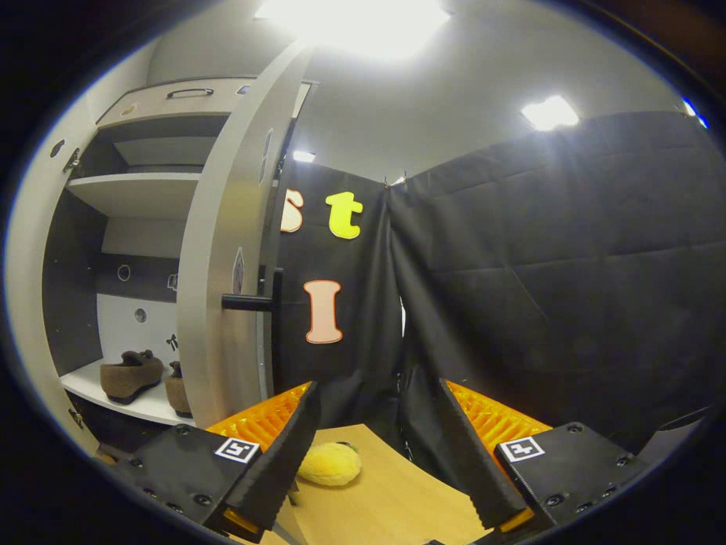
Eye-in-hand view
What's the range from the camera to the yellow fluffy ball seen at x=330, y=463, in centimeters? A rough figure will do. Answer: 43 cm
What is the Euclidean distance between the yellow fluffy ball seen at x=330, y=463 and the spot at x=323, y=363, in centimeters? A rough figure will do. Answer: 66 cm
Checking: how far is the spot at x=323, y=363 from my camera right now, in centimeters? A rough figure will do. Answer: 109 cm
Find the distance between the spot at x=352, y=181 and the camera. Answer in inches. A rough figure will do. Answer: 52 in
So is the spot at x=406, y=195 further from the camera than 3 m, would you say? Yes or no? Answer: no
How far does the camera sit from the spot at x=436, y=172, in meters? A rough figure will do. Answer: 1.12 m
